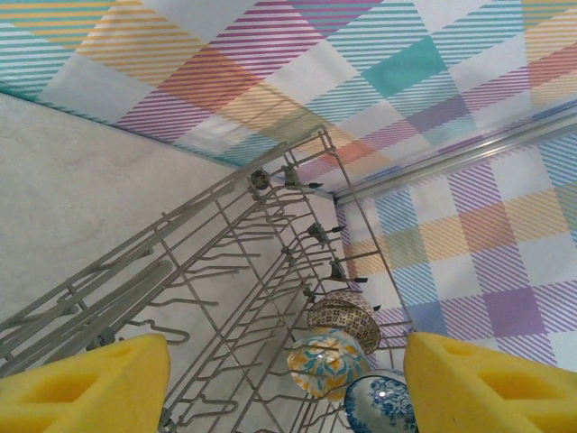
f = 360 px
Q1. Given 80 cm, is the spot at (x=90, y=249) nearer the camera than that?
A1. yes

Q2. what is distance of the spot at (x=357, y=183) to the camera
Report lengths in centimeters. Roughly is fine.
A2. around 87 cm

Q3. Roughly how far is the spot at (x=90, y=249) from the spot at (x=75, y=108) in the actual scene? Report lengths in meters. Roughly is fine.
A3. around 0.17 m

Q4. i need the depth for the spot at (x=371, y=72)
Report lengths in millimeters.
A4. around 446 mm

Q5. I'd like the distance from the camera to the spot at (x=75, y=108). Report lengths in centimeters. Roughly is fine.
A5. around 40 cm

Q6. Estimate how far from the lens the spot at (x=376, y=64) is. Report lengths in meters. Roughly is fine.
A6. around 0.43 m

